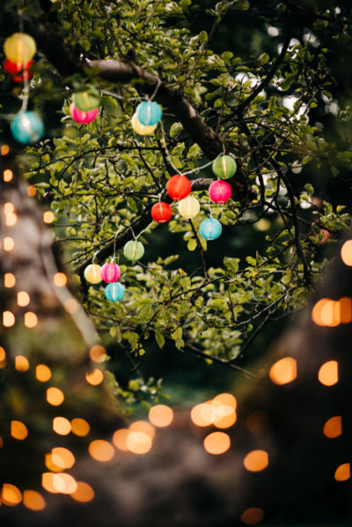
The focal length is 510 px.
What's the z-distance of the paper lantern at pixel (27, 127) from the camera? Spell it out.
One thousand two hundred four millimetres
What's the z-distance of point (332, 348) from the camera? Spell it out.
Eight hundred seventy-seven millimetres
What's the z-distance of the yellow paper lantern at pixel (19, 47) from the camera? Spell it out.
One thousand seventy-five millimetres
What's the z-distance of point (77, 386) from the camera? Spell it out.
Nine hundred forty-five millimetres
